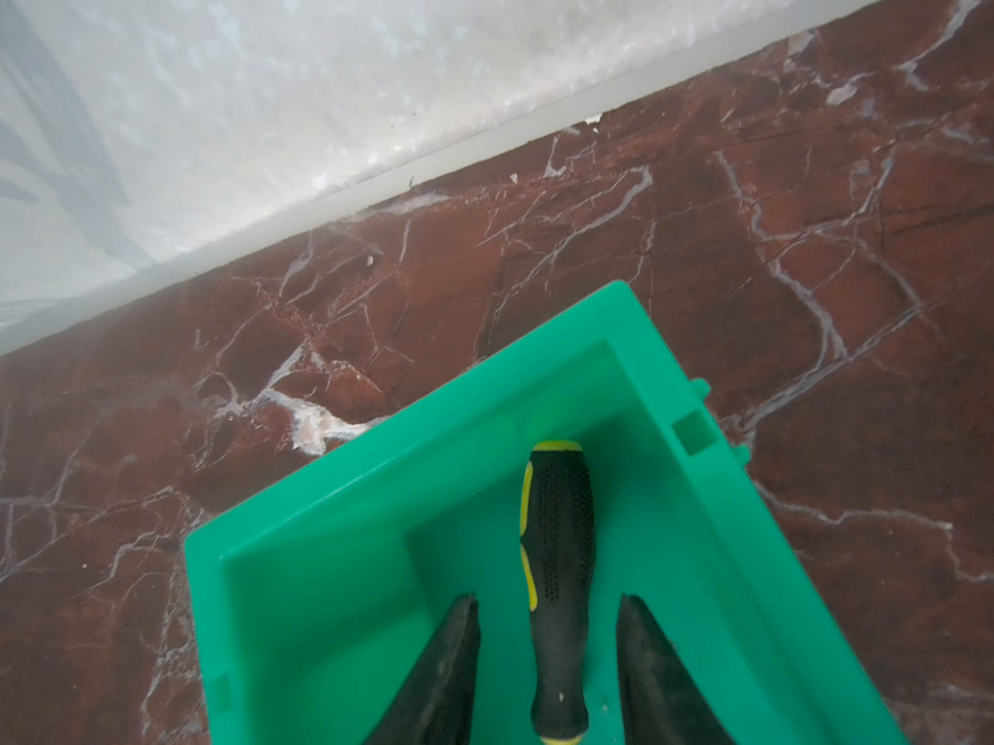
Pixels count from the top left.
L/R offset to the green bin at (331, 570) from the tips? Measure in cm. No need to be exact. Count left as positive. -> 6
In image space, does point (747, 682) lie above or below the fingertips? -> Below.
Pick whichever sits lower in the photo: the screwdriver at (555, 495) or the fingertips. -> The fingertips.
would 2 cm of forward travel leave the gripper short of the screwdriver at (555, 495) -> Yes.
